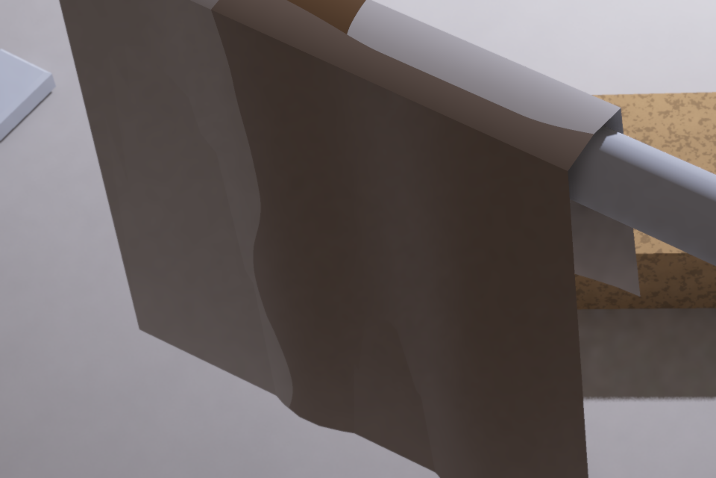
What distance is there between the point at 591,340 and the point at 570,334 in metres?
0.20

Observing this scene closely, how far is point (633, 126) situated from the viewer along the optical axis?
2.861ft

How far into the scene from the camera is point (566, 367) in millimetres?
667

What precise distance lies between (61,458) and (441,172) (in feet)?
0.89

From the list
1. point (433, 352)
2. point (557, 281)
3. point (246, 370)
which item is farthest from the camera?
point (246, 370)

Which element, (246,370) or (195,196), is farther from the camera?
(246,370)

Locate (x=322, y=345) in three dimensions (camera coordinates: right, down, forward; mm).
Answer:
(-12, 35, 746)

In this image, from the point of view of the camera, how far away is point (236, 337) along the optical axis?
2.563 feet

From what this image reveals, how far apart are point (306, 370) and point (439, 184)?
0.14 m

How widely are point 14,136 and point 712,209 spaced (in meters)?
0.44

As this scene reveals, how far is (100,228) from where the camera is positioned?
3.008 ft

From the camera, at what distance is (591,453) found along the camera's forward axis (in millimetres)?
818

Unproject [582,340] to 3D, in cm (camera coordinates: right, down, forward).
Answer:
(8.5, 3.8, 85.1)

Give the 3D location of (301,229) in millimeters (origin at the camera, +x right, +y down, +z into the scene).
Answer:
(-18, -3, 703)

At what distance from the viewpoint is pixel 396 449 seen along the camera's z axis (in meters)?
0.77

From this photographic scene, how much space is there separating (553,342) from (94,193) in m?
0.32

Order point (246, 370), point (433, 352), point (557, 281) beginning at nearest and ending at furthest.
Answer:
1. point (557, 281)
2. point (433, 352)
3. point (246, 370)

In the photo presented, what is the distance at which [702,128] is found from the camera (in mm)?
867

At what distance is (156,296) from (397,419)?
102 mm

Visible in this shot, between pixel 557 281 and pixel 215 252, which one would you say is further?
pixel 215 252

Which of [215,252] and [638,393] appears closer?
[215,252]

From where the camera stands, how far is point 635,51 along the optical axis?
3.095 ft

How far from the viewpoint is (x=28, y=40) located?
3.256 feet
